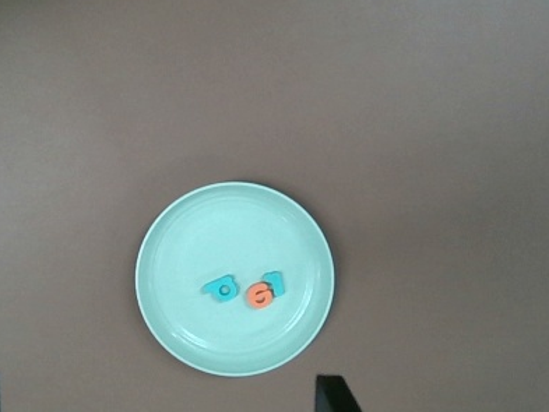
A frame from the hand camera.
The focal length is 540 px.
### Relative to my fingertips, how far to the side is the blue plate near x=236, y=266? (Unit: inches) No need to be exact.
Should be 2 in right.

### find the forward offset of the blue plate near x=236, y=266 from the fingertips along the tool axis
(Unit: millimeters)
393 mm ahead.

